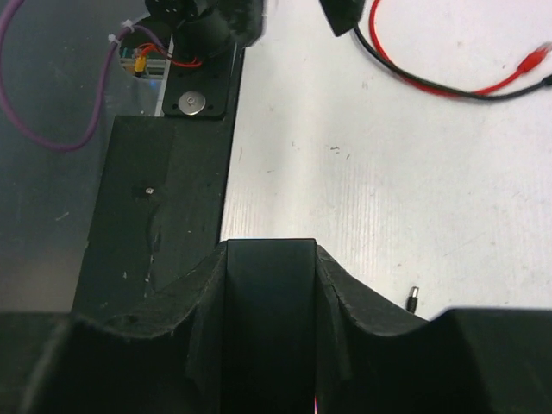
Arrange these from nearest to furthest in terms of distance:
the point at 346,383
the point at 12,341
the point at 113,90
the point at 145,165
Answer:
the point at 12,341 < the point at 346,383 < the point at 145,165 < the point at 113,90

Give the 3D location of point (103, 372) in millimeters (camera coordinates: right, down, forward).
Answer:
(-21, 20, 45)

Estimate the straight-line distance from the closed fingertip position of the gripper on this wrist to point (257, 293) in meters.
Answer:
0.039

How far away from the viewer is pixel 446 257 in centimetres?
35.0

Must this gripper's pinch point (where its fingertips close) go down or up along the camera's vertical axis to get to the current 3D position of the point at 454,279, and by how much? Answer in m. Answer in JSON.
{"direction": "down", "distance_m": 0.049}

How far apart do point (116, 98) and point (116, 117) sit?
0.026m

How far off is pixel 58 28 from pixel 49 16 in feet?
0.083

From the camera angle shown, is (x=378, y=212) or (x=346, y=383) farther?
(x=378, y=212)

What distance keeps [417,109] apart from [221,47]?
8.80 inches

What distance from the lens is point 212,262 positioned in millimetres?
119

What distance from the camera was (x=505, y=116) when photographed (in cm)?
38.8

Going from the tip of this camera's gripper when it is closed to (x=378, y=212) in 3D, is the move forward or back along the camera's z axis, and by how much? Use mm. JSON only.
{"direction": "forward", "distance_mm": 218}

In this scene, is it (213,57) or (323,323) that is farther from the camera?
(213,57)

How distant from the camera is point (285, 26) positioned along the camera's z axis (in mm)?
440

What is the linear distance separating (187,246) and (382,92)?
26.3cm

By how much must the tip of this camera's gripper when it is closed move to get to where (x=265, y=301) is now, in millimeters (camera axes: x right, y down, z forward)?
(-1, 10, -39)

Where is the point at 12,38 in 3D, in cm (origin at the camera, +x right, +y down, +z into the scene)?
(-32.4, -20.7, 45.6)

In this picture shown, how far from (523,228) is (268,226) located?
24.4 cm

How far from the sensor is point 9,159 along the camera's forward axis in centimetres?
41.0

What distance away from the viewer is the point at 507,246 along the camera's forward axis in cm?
34.9

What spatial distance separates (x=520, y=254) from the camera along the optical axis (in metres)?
0.346

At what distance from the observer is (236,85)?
42.0cm

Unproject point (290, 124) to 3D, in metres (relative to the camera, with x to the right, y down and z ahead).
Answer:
(0.015, -0.088, 0.402)

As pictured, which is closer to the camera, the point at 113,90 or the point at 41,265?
the point at 41,265

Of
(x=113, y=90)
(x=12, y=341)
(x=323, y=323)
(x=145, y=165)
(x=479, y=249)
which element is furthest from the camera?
(x=113, y=90)

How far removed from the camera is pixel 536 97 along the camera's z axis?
392 mm

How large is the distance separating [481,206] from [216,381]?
0.338 metres
